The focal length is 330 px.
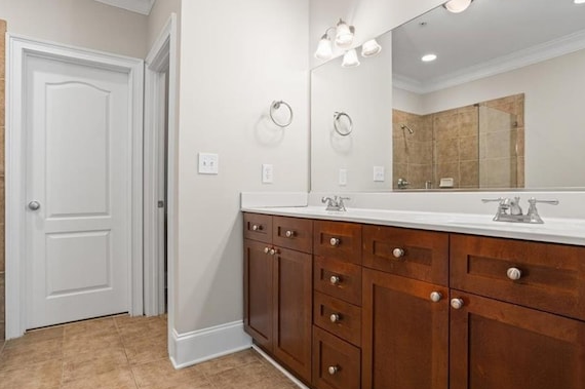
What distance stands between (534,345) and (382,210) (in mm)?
1084

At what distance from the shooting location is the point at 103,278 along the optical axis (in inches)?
101

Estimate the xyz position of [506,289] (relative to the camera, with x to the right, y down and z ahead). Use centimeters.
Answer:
(55, 24, 86)

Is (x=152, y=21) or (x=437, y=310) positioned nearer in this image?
(x=437, y=310)

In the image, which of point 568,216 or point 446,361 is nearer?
point 446,361

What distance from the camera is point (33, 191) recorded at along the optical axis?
2.32 meters

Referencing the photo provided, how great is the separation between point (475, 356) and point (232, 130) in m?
1.66

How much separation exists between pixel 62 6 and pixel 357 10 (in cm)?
208

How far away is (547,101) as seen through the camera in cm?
132

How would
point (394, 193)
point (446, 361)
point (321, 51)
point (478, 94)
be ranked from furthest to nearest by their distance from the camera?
1. point (321, 51)
2. point (394, 193)
3. point (478, 94)
4. point (446, 361)

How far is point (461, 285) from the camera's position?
0.96 metres

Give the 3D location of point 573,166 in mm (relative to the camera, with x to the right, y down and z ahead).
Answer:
(1032, -102, 1251)

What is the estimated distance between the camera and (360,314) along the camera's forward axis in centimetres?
126

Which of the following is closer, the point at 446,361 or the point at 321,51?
the point at 446,361

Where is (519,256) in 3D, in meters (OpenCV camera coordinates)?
(0.56, 0.15, 0.84)

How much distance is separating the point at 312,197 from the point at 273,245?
666 millimetres

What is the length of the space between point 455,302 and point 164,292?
7.95ft

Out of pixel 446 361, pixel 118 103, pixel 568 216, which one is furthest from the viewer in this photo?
pixel 118 103

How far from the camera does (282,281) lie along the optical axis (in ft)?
5.63

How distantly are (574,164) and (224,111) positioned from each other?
1.69 m

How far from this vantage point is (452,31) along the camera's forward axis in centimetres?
161

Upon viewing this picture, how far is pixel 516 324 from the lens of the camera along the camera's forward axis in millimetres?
842

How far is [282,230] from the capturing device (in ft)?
5.64
